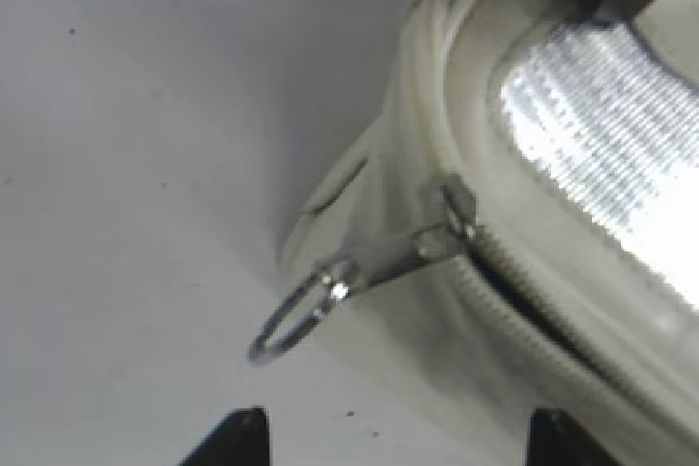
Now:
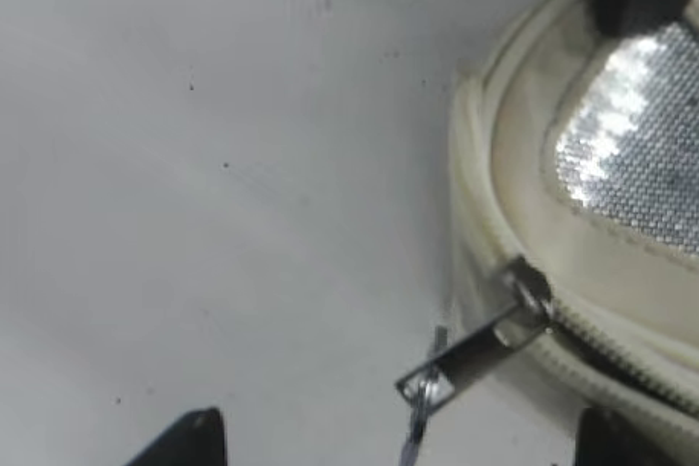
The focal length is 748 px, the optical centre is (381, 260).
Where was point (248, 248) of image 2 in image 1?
[79, 130]
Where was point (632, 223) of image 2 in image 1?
[551, 177]
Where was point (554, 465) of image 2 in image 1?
[351, 413]
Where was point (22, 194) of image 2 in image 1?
out of view
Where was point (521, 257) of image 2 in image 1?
[456, 175]
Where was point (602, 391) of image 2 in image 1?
[501, 318]
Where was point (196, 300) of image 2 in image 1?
[4, 171]
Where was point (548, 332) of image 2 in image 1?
[465, 253]
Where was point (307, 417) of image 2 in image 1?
[110, 324]
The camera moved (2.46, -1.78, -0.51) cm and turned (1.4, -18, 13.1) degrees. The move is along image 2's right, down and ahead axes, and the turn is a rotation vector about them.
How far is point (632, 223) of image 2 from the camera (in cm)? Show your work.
Match in image 1: (551, 177)
Lens distortion: small
Without the rotation = (551, 177) rotated by (-1.4, 18, -13.1) degrees = (798, 116)
Shift in x = 798 - 632 = 166 px
Pixels from centre = 798 - 381 = 417 px
Depth = (focal length * move right - pixels from centre * move ahead) / shift = (748 * 2.46 - 417 * (-0.51)) / 166 = (1840.08 - (-212.67)) / 166 = 2052.75 / 166 = 12.4 cm
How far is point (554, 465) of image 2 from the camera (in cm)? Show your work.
Match in image 1: (351, 413)
Lens distortion: small
Without the rotation = (351, 413) rotated by (-1.4, 18, -13.1) degrees = (630, 415)
Shift in x = 630 - 554 = 76 px
Pixels from centre = 630 - 381 = 249 px
Depth = (focal length * move right - pixels from centre * move ahead) / shift = (748 * 2.46 - 249 * (-0.51)) / 76 = (1840.08 - (-126.99)) / 76 = 1967.07 / 76 = 25.9 cm
